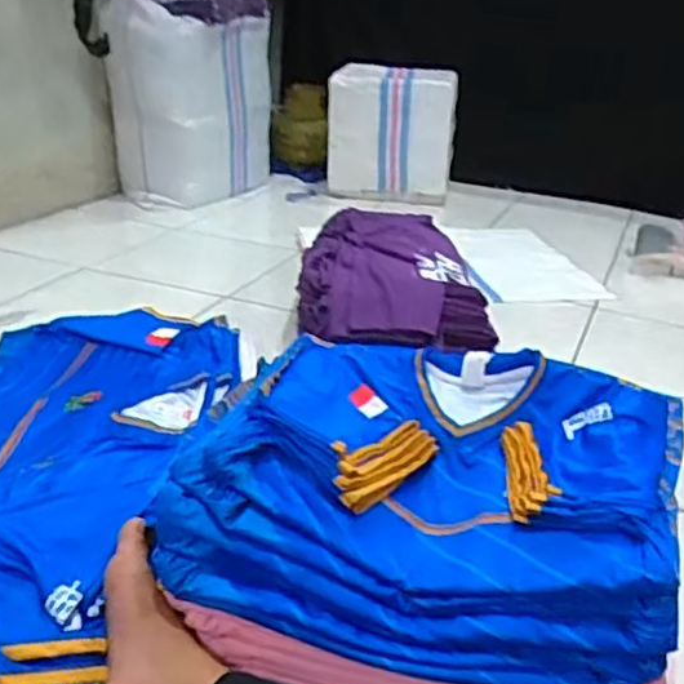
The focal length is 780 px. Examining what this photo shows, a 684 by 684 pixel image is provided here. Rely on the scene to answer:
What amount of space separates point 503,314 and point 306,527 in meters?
1.265

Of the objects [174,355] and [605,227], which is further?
[605,227]

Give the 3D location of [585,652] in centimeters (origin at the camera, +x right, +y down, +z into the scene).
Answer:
(22.5, 28.7, 69.4)

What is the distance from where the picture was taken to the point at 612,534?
701mm

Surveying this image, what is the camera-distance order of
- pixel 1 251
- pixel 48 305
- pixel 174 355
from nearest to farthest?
1. pixel 174 355
2. pixel 48 305
3. pixel 1 251

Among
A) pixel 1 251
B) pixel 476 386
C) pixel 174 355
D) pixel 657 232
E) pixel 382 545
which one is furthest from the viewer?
pixel 657 232

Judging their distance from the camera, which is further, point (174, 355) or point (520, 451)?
point (174, 355)

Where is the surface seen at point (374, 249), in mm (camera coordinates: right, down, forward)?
(77, -210, 1812)

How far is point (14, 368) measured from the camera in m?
1.331

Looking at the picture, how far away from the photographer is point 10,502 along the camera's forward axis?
93.7cm

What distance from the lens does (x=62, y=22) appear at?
2.520m

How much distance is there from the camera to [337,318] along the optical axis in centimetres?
145.7

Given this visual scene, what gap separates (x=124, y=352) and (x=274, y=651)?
2.172 ft

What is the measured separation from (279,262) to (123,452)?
1390 millimetres

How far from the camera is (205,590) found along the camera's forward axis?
778mm

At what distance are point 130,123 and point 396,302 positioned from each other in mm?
1629

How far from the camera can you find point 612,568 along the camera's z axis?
0.672m

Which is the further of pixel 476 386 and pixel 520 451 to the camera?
pixel 476 386

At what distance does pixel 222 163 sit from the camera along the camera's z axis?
112.25 inches

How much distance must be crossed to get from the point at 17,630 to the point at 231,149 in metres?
2.280

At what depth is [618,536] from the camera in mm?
699

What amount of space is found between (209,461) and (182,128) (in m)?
2.190

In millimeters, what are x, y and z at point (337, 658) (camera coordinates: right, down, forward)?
(-5, 327, 788)
